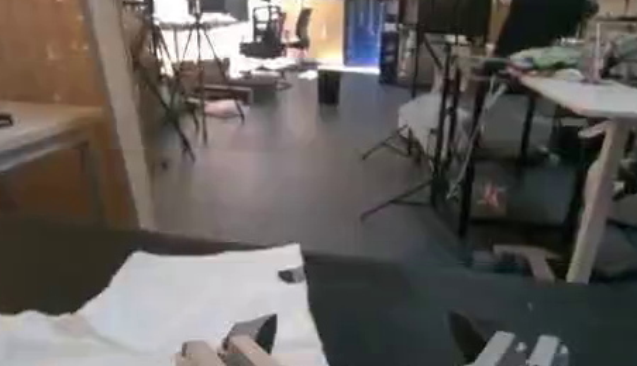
What depth does the camera see point (278,204) at?
[A] 5.6 meters
[B] 2.6 meters
[B] 2.6 meters

In terms of depth, which comes first from the camera: point (540,258) or point (220,232)?
[A] point (220,232)
[B] point (540,258)
[B] point (540,258)

Which is closer: point (61,202), point (276,47)?
[A] point (276,47)
[B] point (61,202)
[B] point (61,202)

Depth estimate for point (81,97), please.
[A] 0.1 meters
[B] 0.3 meters
[C] 1.3 meters
[D] 0.6 meters
[C] 1.3 meters

How far away does point (288,304) sit from the point where this was shot?
[A] 0.4 meters
[B] 0.9 meters
[C] 2.0 meters
[D] 0.2 meters
[A] 0.4 meters

In three-dimensional space, how far apart are point (81,97) and point (278,204)?
[A] 2.8 meters
[B] 1.4 meters
[B] 1.4 meters

need distance point (540,258) to point (220,232)
[A] 1.0 meters
[B] 1.5 meters
[B] 1.5 meters

